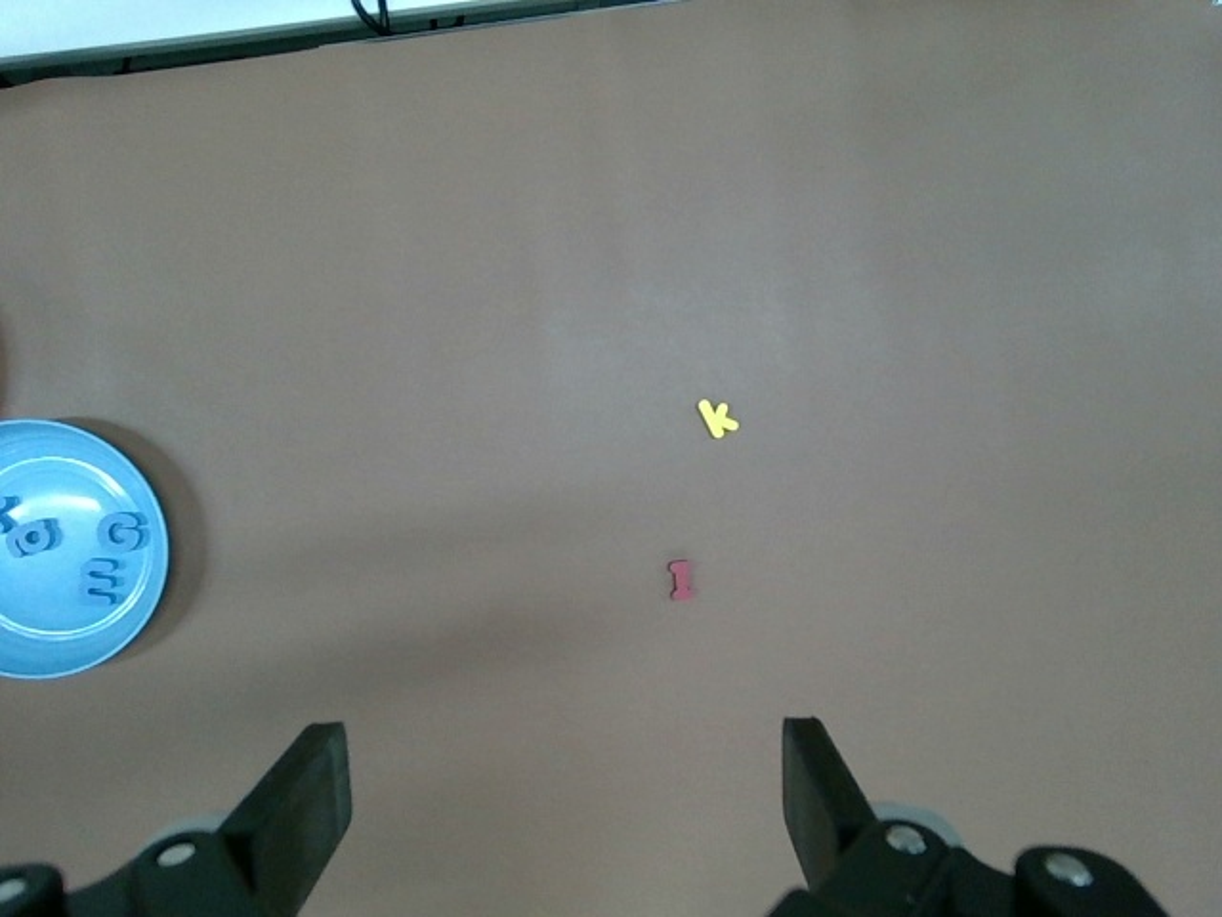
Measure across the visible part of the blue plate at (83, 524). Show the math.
Physical size: about 18.3 cm
Edges: (84, 432), (84, 669)
Apparent size = 669 - 432 = 237 px
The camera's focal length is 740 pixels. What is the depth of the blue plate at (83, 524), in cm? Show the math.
Depth = focal length * physical size / apparent size = 740 * 18.3 / 237 = 57.1 cm
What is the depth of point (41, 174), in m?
0.566
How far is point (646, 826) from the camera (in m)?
0.617
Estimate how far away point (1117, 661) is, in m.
0.633
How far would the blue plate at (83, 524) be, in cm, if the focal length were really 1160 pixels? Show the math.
Depth = focal length * physical size / apparent size = 1160 * 18.3 / 237 = 89.6 cm
